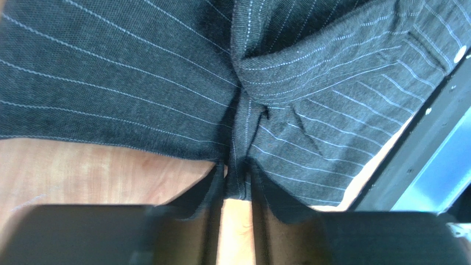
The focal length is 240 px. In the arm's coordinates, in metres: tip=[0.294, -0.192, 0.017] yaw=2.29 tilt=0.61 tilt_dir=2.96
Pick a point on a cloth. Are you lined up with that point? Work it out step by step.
Cloth: pixel (237, 177)
Going straight down, the gripper lands at: (237, 165)
Error right in the image ≈ -0.003 m
Error up in the image ≈ -0.004 m
Image right, in the arm's axes = (cos(yaw), sin(yaw)) = (cos(2.29), sin(2.29)) = (-0.659, 0.752)
Image up, in the arm's axes = (-sin(yaw), cos(yaw)) = (-0.752, -0.659)
Move = error right × image right + error up × image up = -0.003 × (-0.659, 0.752) + (-0.004) × (-0.752, -0.659) = (0.005, 0.000) m
New position = tip + move = (0.294, -0.192) + (0.005, 0.000) = (0.299, -0.192) m
Distance to move = √(0.005² + 0.000²) = 0.005 m
Lined up (within 0.02 m)? 0.005 < 0.02, so yes
